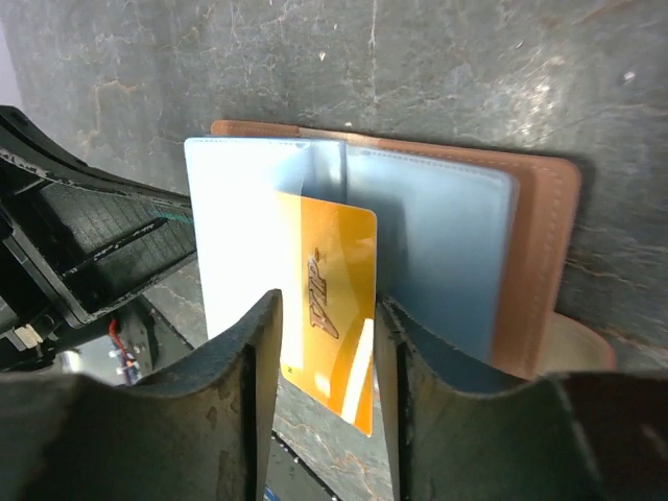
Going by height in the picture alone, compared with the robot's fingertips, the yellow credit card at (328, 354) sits lower.
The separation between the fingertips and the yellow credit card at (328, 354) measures 2.5 cm.
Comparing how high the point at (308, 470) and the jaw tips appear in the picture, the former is lower.
